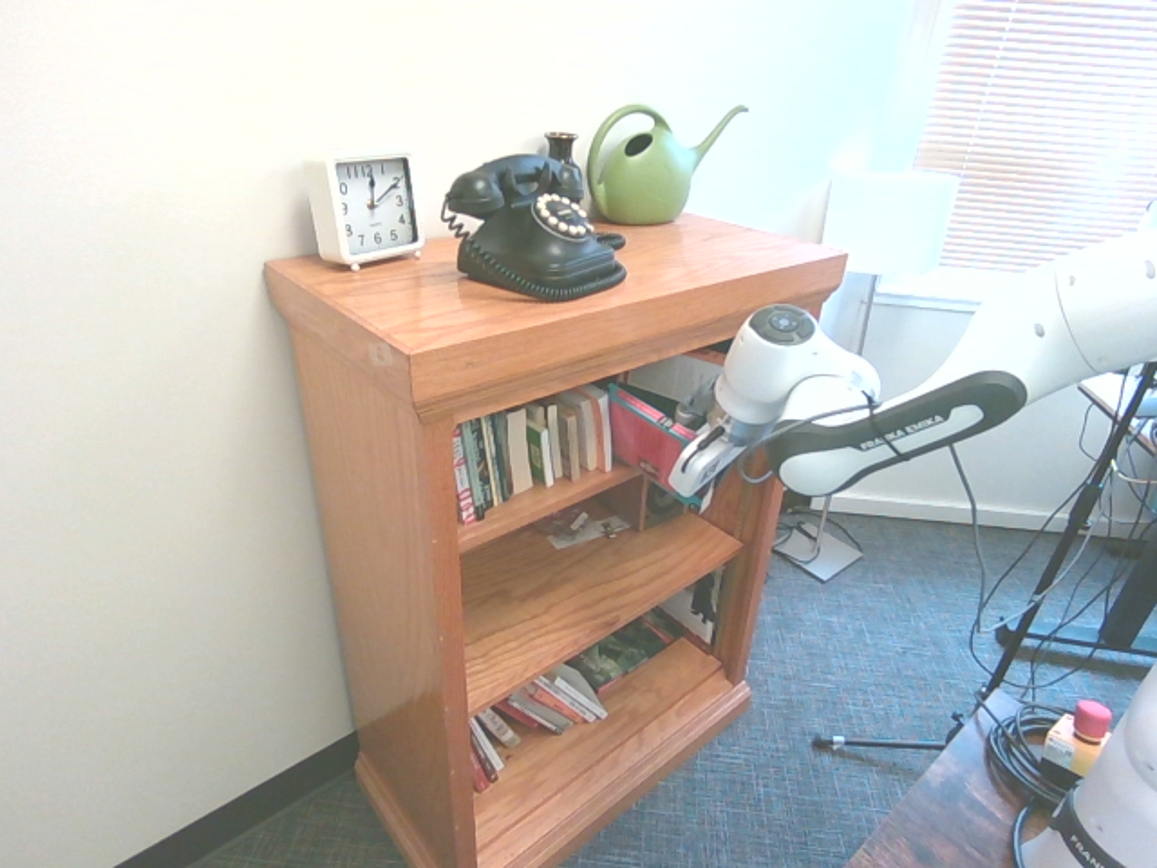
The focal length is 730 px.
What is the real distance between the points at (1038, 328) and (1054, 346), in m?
0.020
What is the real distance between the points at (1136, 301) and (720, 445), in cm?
43.9
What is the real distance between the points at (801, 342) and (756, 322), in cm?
5.4
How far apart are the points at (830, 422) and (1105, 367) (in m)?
0.232
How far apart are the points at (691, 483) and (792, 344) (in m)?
0.224
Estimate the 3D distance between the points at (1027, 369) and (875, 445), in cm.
14.3
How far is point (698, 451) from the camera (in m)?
0.877
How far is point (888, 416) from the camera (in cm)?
68.9
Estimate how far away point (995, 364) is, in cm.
63.5
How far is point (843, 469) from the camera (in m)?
0.738
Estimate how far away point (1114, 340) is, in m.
0.590
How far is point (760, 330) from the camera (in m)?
0.787
